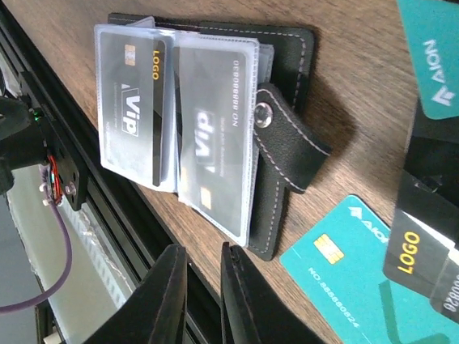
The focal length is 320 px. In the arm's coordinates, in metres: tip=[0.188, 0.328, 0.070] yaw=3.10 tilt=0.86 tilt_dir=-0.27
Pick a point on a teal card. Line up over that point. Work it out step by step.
Teal card: at (345, 268)
Where the gripper would land: (307, 207)
Gap right in the image ≈ 0.018 m
Gap up in the image ≈ -0.019 m
Image right, in the arm's axes = (cos(yaw), sin(yaw)) = (cos(3.10), sin(3.10)) = (-0.999, 0.042)
Image up, in the arm's axes = (-sin(yaw), cos(yaw)) = (-0.042, -0.999)
Move = gap right × image right + gap up × image up = 0.018 × (-0.999, 0.042) + (-0.019) × (-0.042, -0.999) = (-0.017, 0.020) m
Goal = tip + move = (0.188, 0.328) + (-0.017, 0.020) = (0.171, 0.348) m
Distance to move = √((-0.017)² + 0.020²) = 0.026 m
Lined up before the move (within 0.02 m)? 0.026 ≥ 0.02, so no
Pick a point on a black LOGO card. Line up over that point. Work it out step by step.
Black LOGO card: at (418, 248)
Where the gripper would land: (307, 207)
Gap right in the image ≈ 0.041 m
Gap up in the image ≈ 0.001 m
Image right, in the arm's axes = (cos(yaw), sin(yaw)) = (cos(3.10), sin(3.10)) = (-0.999, 0.042)
Image up, in the arm's axes = (-sin(yaw), cos(yaw)) = (-0.042, -0.999)
Move = gap right × image right + gap up × image up = 0.041 × (-0.999, 0.042) + 0.001 × (-0.042, -0.999) = (-0.041, 0.001) m
Goal = tip + move = (0.188, 0.328) + (-0.041, 0.001) = (0.147, 0.329) m
Distance to move = √((-0.041)² + 0.001²) = 0.041 m
Lined up before the move (within 0.02 m)? 0.041 ≥ 0.02, so no
